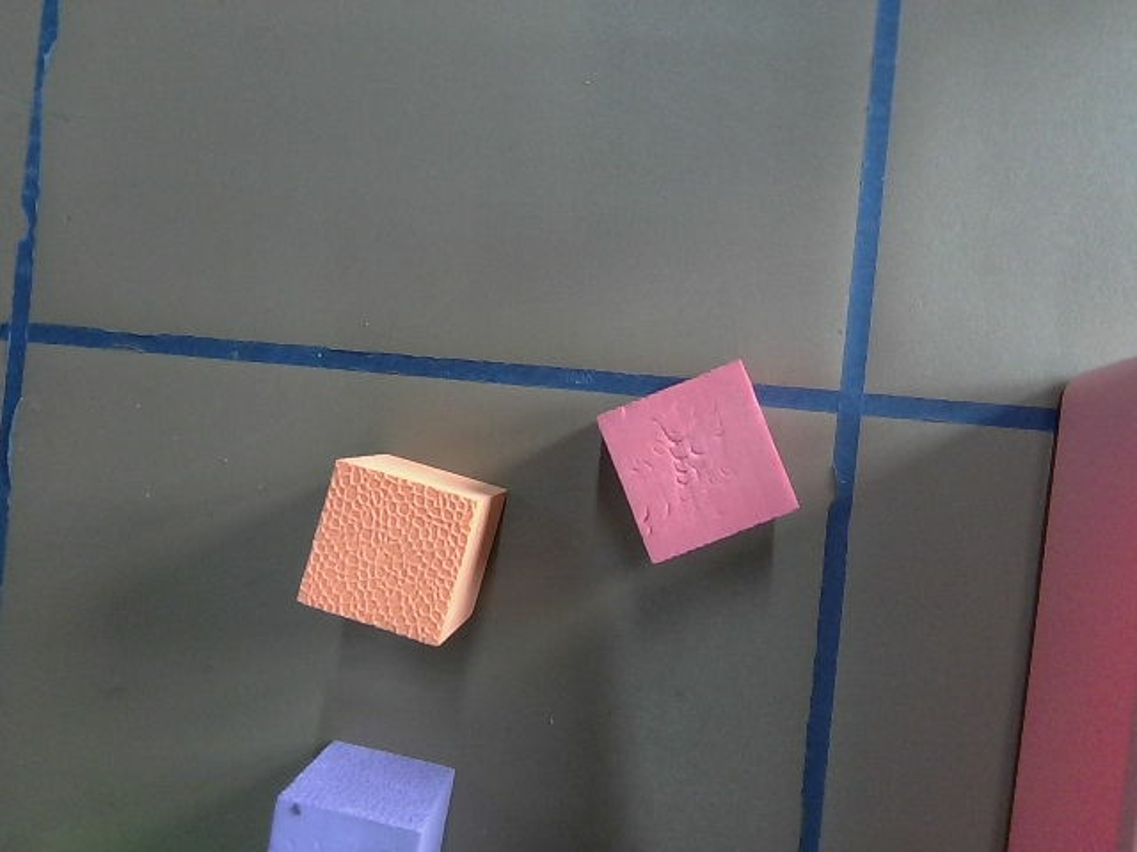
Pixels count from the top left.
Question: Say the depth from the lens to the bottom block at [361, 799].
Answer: I'd estimate 33.8 centimeters.

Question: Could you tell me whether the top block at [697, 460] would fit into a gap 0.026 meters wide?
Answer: no

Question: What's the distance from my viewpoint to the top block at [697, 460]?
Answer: 31.3 centimeters or so.

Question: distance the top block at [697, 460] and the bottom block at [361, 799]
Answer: I get 19.6 centimeters.

